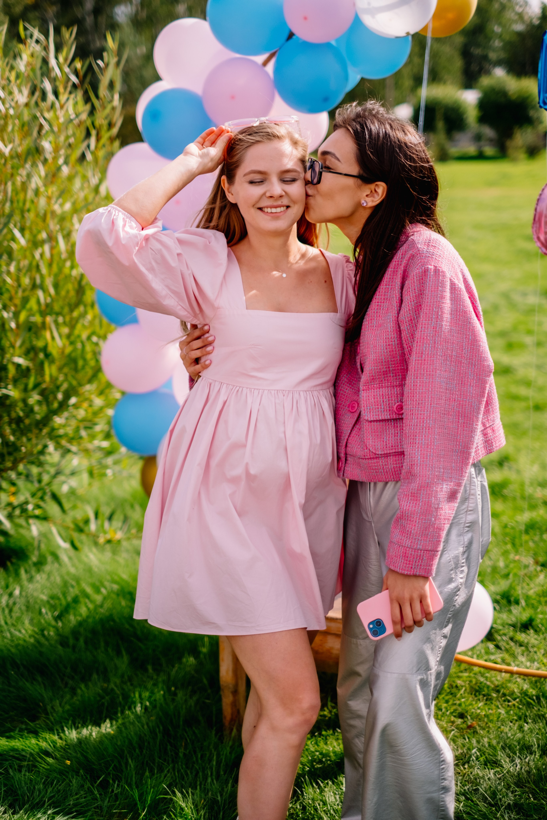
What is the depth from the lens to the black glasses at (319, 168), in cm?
229.2
